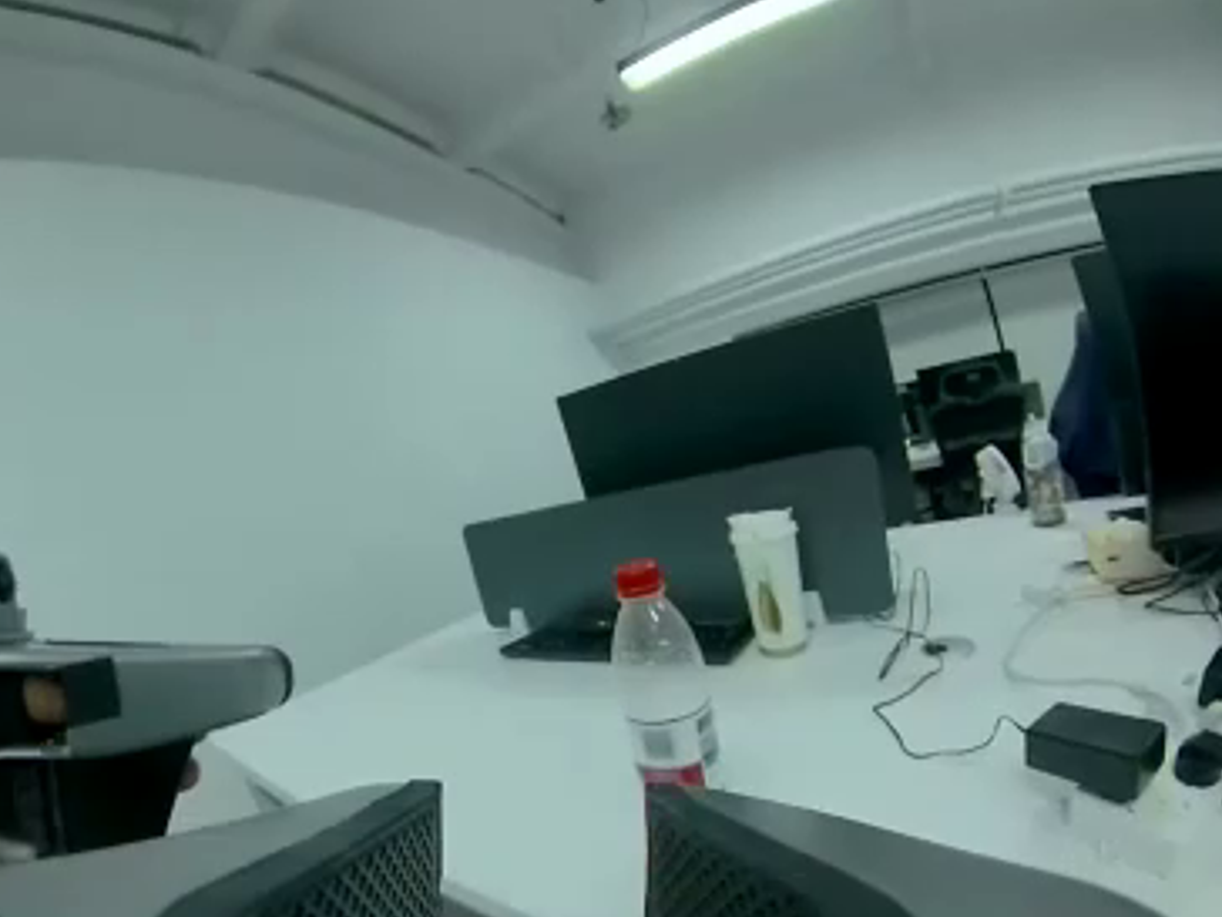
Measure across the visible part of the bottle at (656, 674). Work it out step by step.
True span ≈ 6.0 cm
Opposite edges: (614, 683), (703, 665)
Apparent span = sqrt((703 - 614)^2 + (683 - 665)^2) = 91 px
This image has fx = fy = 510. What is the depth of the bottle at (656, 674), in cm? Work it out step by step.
Depth = focal length * true span / apparent span = 510 * 6.0 / 91 = 33.6 cm
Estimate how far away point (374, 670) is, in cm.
101.6
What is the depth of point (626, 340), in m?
3.378
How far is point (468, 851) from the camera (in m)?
0.407
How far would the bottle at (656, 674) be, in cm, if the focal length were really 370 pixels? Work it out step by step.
Depth = focal length * true span / apparent span = 370 * 6.0 / 91 = 24.4 cm
